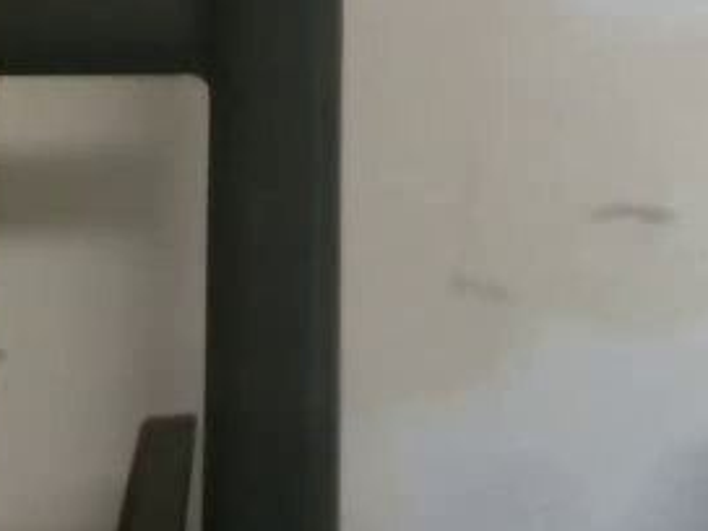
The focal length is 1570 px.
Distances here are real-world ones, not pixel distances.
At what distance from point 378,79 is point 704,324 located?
61mm

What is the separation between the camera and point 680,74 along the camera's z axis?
24.2 centimetres

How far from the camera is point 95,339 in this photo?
0.242 meters

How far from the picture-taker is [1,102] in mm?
245

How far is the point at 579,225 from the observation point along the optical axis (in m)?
0.241

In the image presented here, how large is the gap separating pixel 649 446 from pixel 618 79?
55 mm

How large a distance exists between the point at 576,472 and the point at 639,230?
0.037m

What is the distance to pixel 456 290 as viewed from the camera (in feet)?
0.790

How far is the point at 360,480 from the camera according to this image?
0.240 meters

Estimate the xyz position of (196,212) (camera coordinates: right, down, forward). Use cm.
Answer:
(-2.4, -0.8, 24.3)

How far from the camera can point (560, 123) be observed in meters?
0.242

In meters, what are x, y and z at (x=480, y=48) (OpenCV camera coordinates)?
(0.020, -0.034, 0.243)

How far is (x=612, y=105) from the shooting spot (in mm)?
242

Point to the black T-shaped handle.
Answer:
(272,154)
